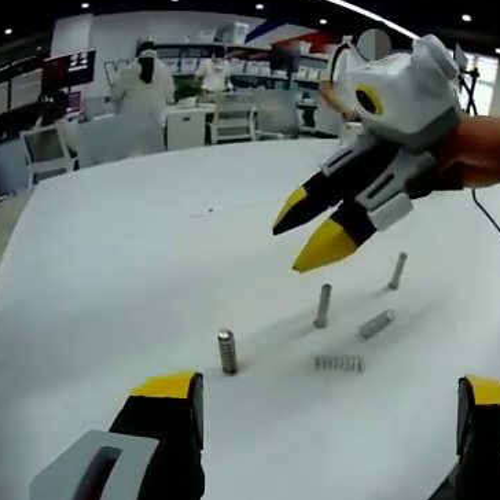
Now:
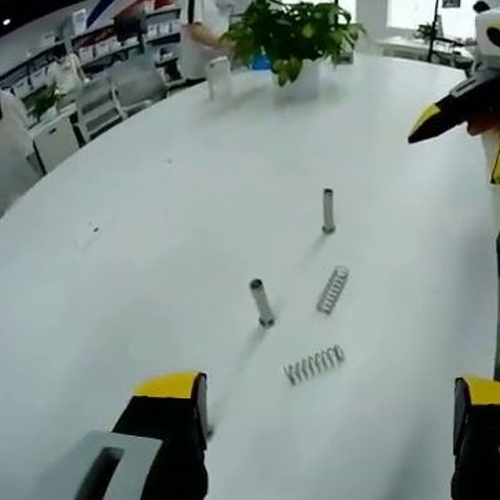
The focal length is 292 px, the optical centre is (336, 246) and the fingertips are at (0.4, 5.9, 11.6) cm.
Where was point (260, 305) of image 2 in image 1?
[320, 309]
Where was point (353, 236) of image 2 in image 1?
[411, 297]
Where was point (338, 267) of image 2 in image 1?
[388, 310]
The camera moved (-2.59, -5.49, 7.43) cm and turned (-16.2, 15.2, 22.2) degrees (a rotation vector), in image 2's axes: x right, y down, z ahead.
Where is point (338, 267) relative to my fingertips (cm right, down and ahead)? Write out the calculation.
Match in image 1: (388, 310)
Lens distortion: small
Without the rotation = (388, 310) rotated by (16.2, -15.2, -22.2) degrees = (315, 219)
Parallax in y = 219 - 267 = -48 px
Pixels from centre = 219 - 246 = -27 px
Depth = (focal length * move down - pixels from centre * move ahead) / parallax = (292 * (-5.49) - (-27) * 7.43) / (-48) = (-1603.08 - (-200.61)) / (-48) = -1402.47 / (-48) = 29.2 cm
Right of the camera = (x - centre x) * depth / focal length = (338 - 336) * 29.2 / 292 = 0.2 cm
Down from the camera = (y - centre y) * depth / focal length = (267 - 246) * 29.2 / 292 = 2.1 cm
Offset = (right, down, depth) - fingertips = (0.2, 2.1, 29.2) - (0.4, 5.9, 11.6) = (-0.2, -3.8, 17.6) cm
Would the fingertips close on that exact spot? no
